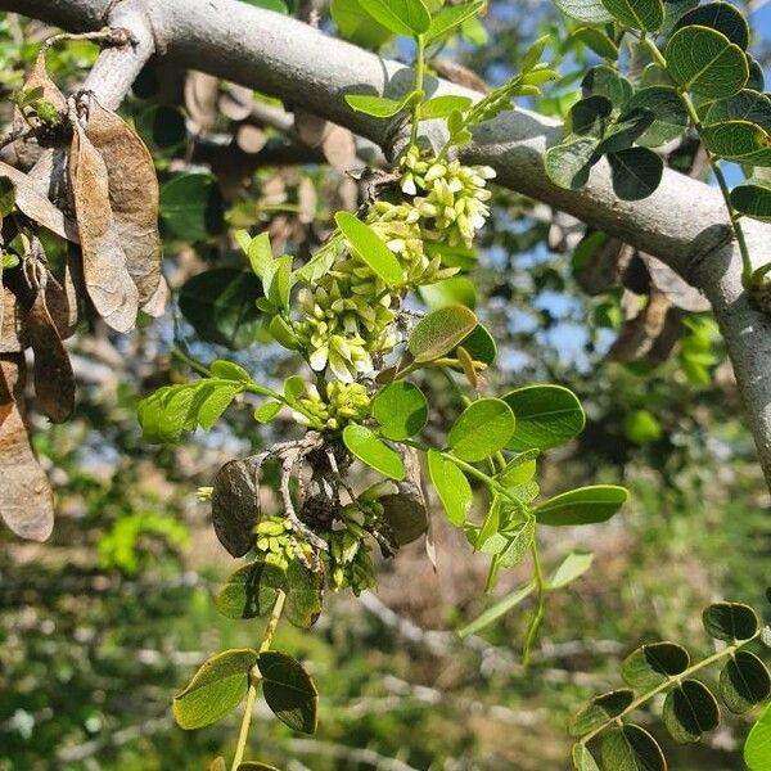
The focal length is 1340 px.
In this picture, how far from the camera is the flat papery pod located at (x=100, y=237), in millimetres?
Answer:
347 millimetres.
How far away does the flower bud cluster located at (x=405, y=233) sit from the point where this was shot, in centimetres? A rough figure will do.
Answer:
34 centimetres.
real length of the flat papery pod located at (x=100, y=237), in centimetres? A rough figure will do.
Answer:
5 centimetres.
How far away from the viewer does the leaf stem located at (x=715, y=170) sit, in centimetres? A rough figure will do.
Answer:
38 centimetres.
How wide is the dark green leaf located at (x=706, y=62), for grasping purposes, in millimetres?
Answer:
17 millimetres.
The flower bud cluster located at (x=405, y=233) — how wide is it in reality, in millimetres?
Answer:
24 millimetres.
